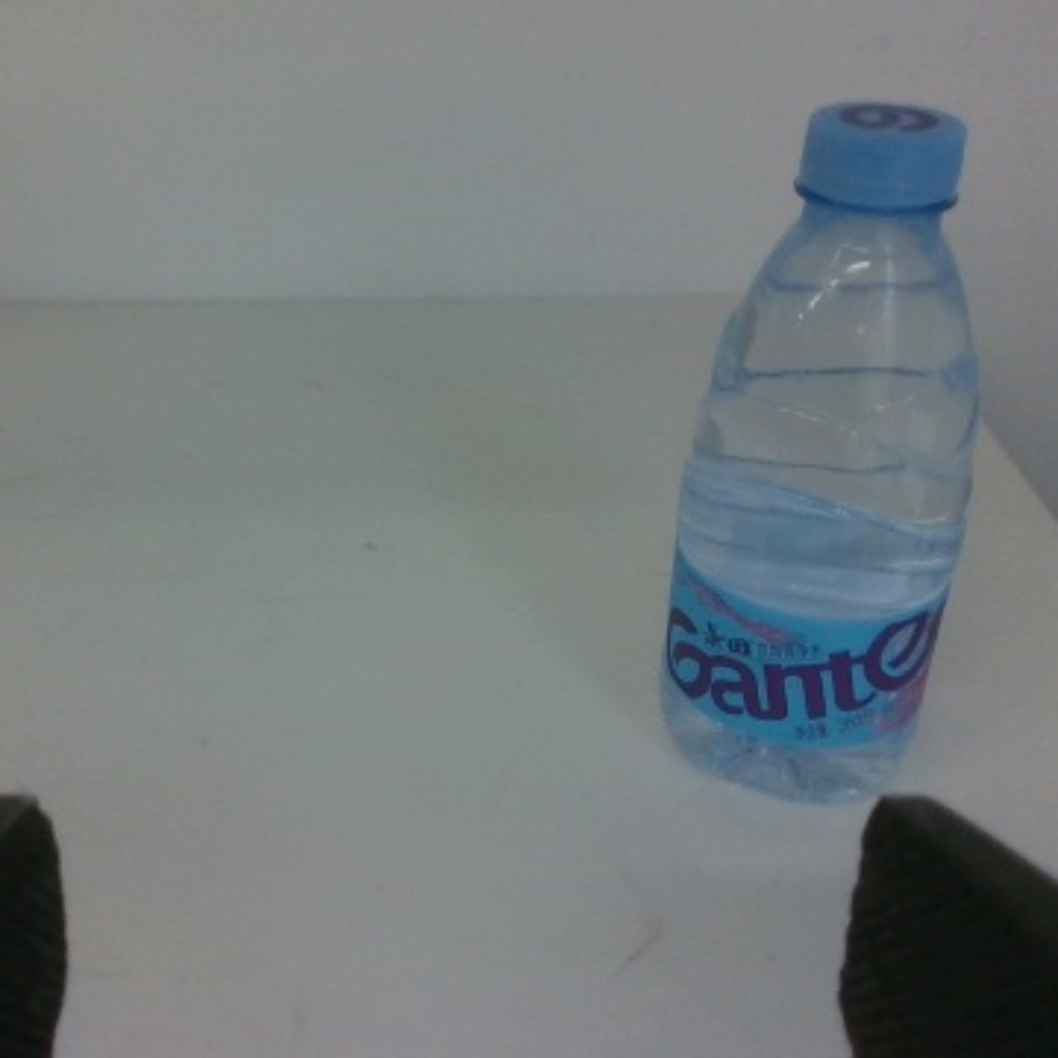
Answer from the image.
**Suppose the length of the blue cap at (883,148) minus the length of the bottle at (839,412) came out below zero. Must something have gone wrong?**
no

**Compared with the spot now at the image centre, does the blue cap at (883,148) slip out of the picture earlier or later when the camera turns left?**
earlier

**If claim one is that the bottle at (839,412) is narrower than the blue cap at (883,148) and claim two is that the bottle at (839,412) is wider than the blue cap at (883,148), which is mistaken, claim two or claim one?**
claim one

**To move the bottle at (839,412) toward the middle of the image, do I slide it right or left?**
left

